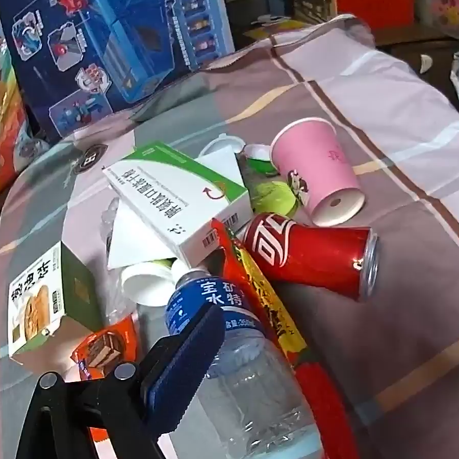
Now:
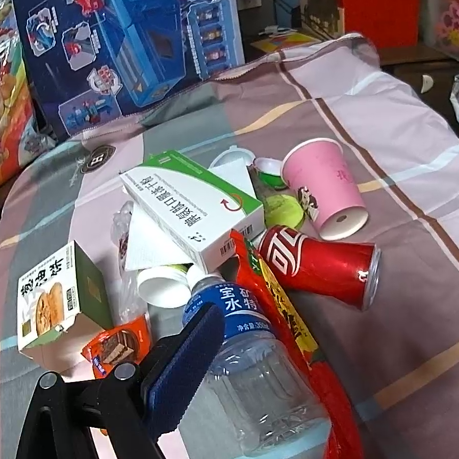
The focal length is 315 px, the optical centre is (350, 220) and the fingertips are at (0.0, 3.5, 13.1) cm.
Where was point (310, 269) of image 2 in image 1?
[300, 258]
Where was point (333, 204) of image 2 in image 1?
[325, 186]
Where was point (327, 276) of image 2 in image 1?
[318, 265]
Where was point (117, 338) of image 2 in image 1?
[103, 341]
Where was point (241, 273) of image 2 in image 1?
[229, 266]
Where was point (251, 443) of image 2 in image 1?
[238, 453]
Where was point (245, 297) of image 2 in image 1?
[228, 291]
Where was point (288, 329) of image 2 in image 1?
[271, 326]
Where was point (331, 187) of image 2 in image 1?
[322, 169]
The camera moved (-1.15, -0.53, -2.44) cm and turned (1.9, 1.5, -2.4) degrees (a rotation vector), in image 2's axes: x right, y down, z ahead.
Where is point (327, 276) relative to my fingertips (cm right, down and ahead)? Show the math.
In image 1: (318, 265)
Lens distortion: small
Corrected for the turn = (318, 265) rotated by (-1.9, -1.5, 2.4) degrees = (307, 274)
Parallax in x = 307 − 327 = -20 px
Pixels from centre = 307 − 350 = -43 px
Depth = (focal length × move right − pixels from centre × move ahead) ÷ parallax = (315 × (-1.15) − (-43) × (-2.44)) ÷ (-20) = (-362.25 − 104.92) ÷ (-20) = -467.17 ÷ (-20) = 23.4 cm
Right of the camera = (x − centre x) × depth ÷ focal length = (327 − 350) × 23.4 ÷ 315 = -1.7 cm
Down from the camera = (y − centre y) × depth ÷ focal length = (276 − 220) × 23.4 ÷ 315 = 4.2 cm
Offset = (right, down, depth) − fingertips = (-1.7, 4.2, 23.4) − (0.0, 3.5, 13.1) = (-1.7, 0.7, 10.3) cm
Between the fingers? no
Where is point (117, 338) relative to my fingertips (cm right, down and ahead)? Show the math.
In image 1: (103, 341)
Lens distortion: too large to triangulate
Depth by eye ≈ 19.6 cm
Right of the camera ≈ -19.5 cm
Down from the camera ≈ 9.9 cm
Offset = (right, down, depth) − fingertips = (-19.5, 9.9, 19.6) − (0.0, 3.5, 13.1) = (-19.5, 6.4, 6.5) cm
Between the fingers? no
